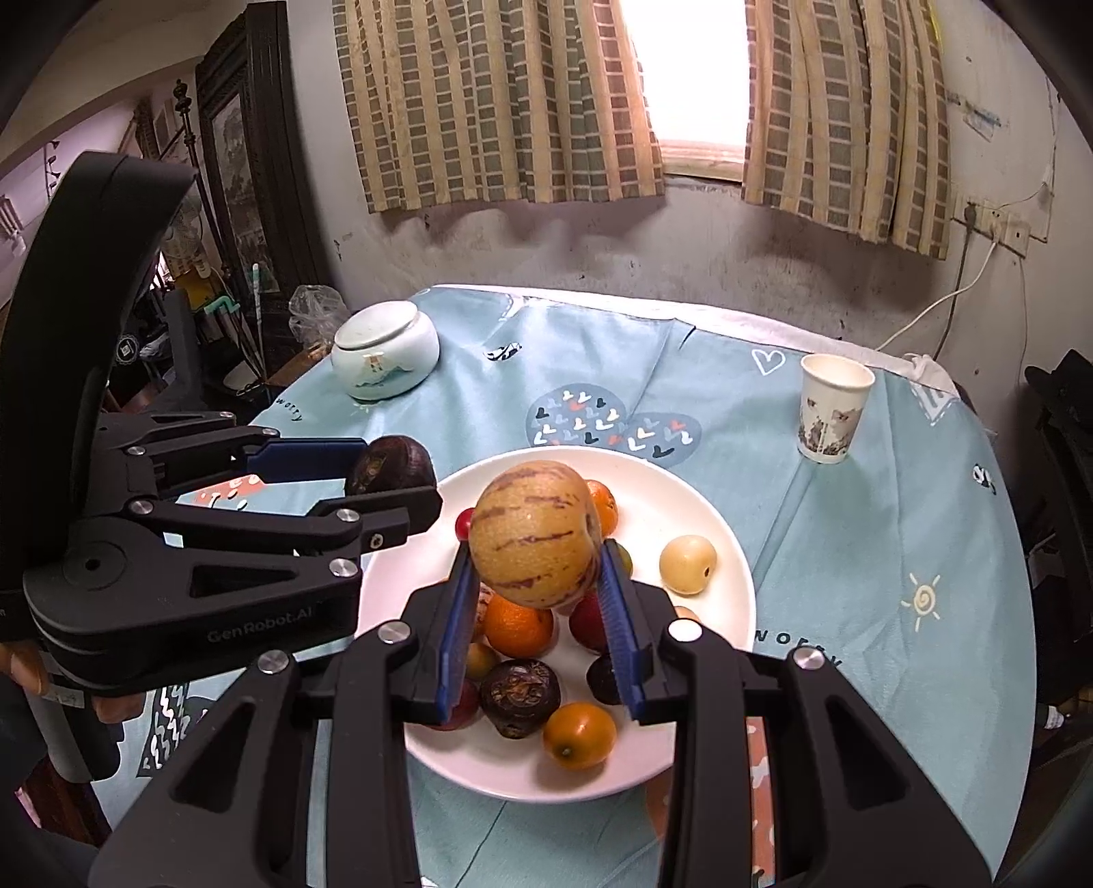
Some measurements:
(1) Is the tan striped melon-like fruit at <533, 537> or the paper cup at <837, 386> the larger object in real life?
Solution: paper cup
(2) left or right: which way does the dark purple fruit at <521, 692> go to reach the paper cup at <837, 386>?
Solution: right
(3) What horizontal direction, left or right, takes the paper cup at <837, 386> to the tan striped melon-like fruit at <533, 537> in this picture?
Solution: left
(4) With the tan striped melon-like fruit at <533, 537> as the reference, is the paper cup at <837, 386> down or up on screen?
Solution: up
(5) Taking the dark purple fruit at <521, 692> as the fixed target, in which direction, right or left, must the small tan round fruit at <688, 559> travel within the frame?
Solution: left
